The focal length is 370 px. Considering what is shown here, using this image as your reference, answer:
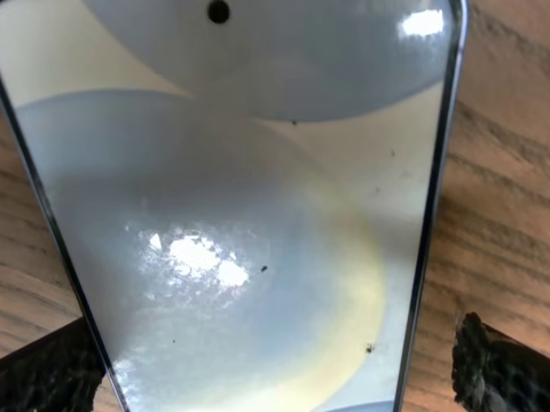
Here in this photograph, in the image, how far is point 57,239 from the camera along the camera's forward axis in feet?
0.252

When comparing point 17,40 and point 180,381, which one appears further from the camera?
point 180,381

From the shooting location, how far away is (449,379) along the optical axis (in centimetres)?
11.0

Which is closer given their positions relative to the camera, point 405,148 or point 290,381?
point 405,148

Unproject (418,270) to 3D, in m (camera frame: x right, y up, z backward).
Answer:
(0.033, -0.015, -0.084)

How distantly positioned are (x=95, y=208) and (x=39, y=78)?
0.97 inches

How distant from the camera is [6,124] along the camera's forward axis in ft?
0.239

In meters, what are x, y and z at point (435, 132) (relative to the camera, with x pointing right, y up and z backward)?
(0.031, 0.014, -0.070)

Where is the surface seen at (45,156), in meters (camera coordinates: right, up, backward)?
(-0.042, 0.009, -0.069)

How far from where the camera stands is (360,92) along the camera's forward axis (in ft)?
0.214

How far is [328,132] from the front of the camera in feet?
0.223

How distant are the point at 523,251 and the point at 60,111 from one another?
105mm

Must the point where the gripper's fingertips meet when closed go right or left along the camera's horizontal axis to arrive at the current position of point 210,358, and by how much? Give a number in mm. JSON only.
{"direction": "left", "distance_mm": 17}

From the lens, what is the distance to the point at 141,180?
71 mm

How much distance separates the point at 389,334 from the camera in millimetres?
89

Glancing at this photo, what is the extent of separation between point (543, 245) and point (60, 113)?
0.109 m

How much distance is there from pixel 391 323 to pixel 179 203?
0.056m

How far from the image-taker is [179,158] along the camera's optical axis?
0.227 feet

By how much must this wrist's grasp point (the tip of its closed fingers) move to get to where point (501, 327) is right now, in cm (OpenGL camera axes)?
(6.1, 0.0, -0.6)

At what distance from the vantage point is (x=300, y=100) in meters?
0.065

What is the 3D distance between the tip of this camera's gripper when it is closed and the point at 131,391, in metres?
0.041

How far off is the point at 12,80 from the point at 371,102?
0.062 m

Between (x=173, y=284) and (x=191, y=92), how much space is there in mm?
41
